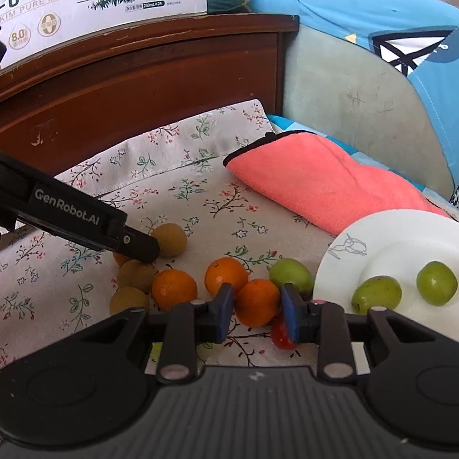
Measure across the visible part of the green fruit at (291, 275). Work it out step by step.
Physical span ≈ 3.3 cm
Opposite edges: (270, 267), (313, 284)
Apparent span = √((313 − 270)² + (284 − 267)²) = 46 px
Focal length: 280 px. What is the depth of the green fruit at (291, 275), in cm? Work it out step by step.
Depth = focal length × physical span ÷ apparent span = 280 × 3.3 ÷ 46 = 20.1 cm
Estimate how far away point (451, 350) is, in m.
0.06
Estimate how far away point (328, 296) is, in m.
0.17
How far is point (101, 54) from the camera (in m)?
0.23
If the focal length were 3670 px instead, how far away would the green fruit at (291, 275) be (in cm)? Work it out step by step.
Depth = focal length × physical span ÷ apparent span = 3670 × 3.3 ÷ 46 = 263.3 cm
